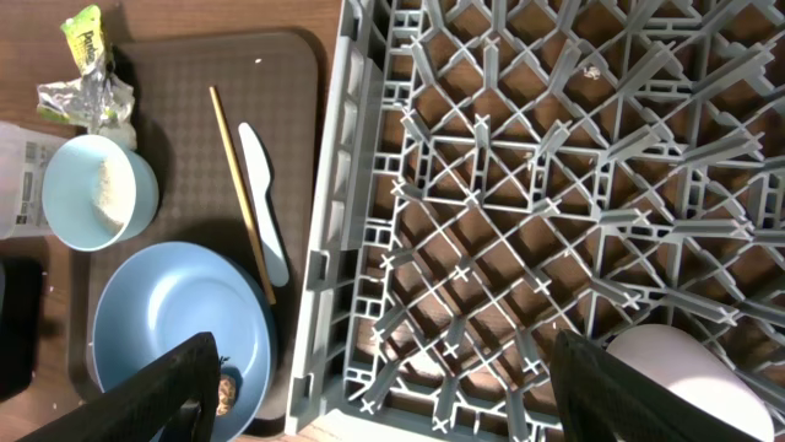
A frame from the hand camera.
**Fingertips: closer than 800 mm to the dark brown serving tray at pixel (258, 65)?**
yes

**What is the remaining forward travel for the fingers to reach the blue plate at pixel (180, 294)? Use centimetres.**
approx. 28.3 cm

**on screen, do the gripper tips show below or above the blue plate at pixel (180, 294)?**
below

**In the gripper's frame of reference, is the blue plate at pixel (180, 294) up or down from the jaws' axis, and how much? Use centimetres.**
down by 18.0 cm

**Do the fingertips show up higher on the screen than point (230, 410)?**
yes

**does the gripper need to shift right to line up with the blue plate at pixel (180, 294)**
no

